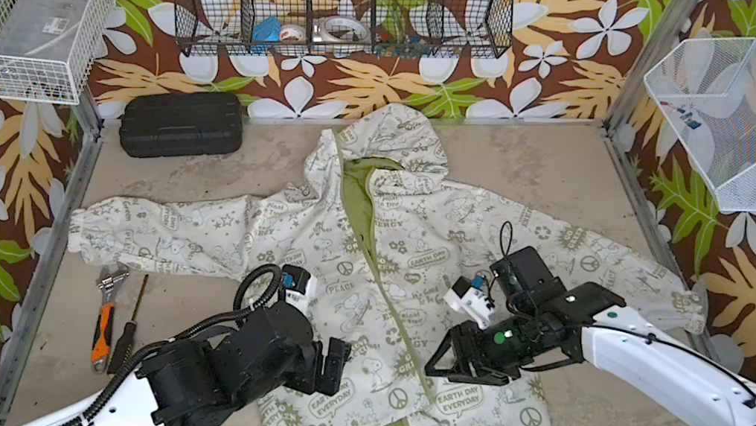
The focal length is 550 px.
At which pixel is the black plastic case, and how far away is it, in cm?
(152, 124), 116.1 cm
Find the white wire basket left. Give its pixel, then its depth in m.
(36, 30), 0.873 m
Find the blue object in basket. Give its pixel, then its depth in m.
(270, 30), 0.944 m
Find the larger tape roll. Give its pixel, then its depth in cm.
(356, 30), 99.5 cm
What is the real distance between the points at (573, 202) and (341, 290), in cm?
52.3
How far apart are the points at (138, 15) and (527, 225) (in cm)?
85.7
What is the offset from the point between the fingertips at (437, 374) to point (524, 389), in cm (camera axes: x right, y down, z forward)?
14.7, 4.5, 5.6
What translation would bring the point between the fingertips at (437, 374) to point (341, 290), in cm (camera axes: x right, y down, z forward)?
-13.6, -8.9, 16.2
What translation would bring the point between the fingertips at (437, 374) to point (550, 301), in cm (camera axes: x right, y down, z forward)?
9.5, -14.3, -16.7
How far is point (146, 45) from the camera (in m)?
1.11
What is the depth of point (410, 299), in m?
0.95
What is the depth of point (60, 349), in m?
0.91
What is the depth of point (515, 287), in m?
0.70
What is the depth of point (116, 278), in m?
0.97
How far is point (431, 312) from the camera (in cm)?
93.1
